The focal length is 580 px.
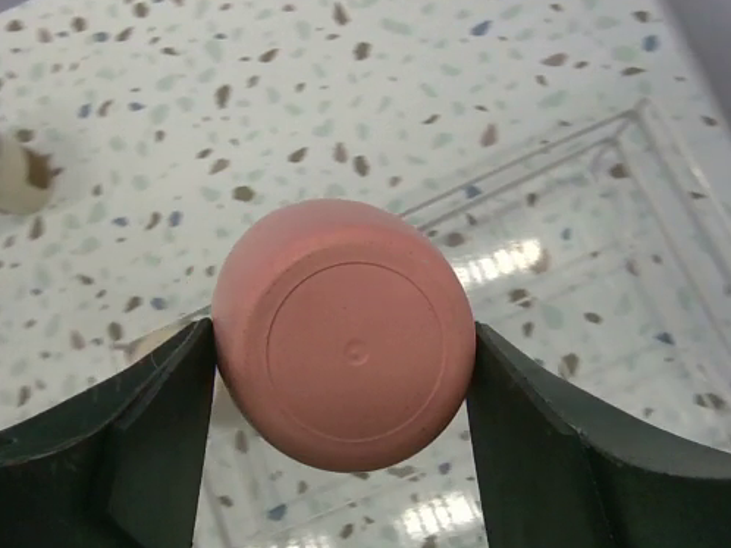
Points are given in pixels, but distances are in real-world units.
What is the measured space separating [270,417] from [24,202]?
0.531 m

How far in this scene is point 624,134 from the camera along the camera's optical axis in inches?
19.55

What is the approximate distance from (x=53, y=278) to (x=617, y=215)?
52.3 cm

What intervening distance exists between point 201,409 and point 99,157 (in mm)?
513

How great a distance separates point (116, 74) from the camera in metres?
0.575

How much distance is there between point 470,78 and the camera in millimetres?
523

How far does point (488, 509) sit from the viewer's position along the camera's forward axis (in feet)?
0.400

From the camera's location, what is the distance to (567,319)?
48.1 cm

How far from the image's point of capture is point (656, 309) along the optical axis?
473 millimetres

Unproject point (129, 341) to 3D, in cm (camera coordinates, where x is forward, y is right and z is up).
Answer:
(53.2, -22.0, -6.3)

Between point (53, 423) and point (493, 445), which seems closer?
point (53, 423)

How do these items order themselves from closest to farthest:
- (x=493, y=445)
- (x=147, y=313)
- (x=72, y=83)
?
(x=493, y=445), (x=147, y=313), (x=72, y=83)

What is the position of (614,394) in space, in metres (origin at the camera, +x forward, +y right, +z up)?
(0.467, 0.199, -0.096)

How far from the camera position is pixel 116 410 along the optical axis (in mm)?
90

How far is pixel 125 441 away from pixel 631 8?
22.33 inches

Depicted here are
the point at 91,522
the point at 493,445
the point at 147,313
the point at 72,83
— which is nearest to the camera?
the point at 91,522

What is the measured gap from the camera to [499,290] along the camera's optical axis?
0.492 meters

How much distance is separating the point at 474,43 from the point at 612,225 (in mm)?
205

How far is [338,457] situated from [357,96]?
0.458 metres

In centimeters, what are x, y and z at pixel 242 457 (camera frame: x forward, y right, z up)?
(50.2, -10.7, -16.0)

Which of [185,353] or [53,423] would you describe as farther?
[185,353]

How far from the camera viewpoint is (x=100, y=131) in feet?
1.865
